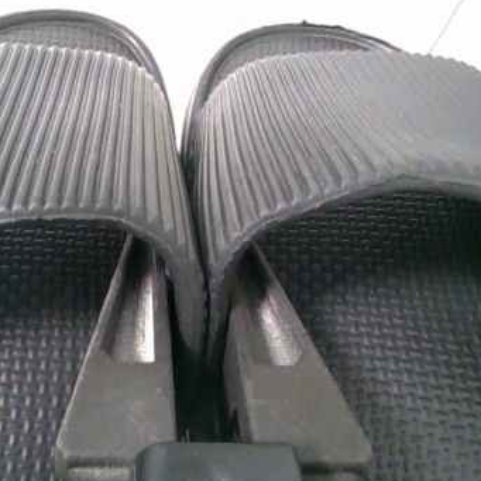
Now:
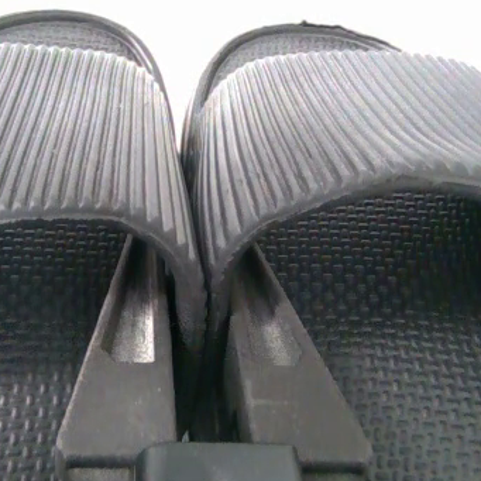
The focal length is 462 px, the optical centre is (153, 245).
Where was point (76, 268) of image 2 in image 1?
moved
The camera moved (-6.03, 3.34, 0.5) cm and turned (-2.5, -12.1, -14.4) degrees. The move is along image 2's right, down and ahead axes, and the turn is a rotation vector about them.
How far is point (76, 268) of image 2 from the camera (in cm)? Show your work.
In image 1: it moved, so can't triangulate
Depth ≈ 11.0 cm
